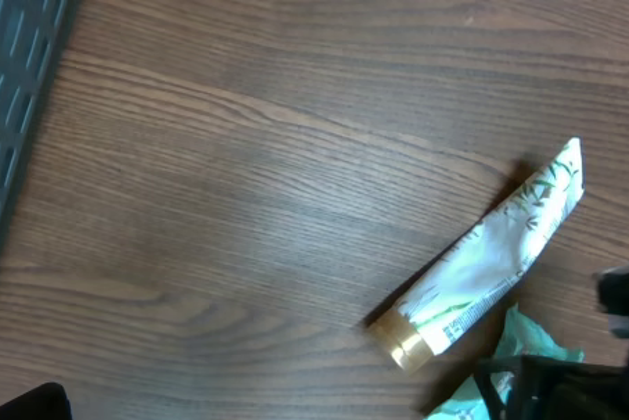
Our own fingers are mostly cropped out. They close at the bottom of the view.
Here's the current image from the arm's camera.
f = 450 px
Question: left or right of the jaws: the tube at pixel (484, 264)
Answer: Looks like right.

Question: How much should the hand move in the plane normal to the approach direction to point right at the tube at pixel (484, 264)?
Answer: You'd move 13.8 centimeters to the right and 8.5 centimeters down.

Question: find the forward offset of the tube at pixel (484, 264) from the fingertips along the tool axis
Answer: 22.8 centimeters from the fingertips.

